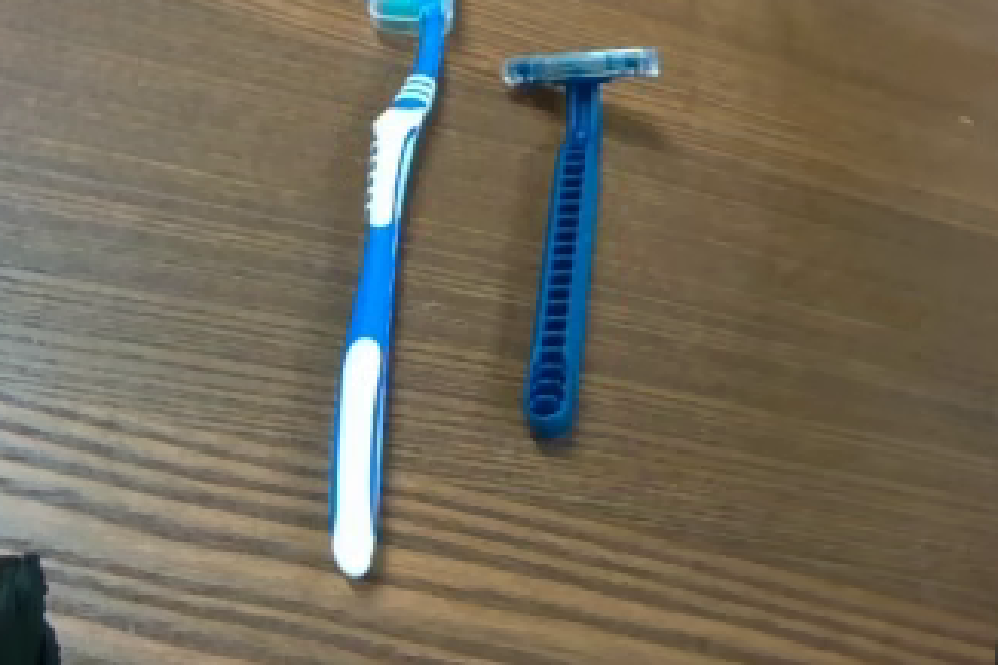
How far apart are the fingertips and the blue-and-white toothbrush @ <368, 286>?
About 13.8 centimetres.
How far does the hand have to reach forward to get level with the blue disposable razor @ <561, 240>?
About 15.8 centimetres, forward only.
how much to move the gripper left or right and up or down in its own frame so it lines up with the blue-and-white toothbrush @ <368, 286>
Go 3.7 centimetres to the left and 3.3 centimetres down.
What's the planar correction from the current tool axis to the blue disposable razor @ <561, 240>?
To center the blue disposable razor @ <561, 240> on the tool axis, the gripper moves 0.8 centimetres to the right and 3.5 centimetres down.
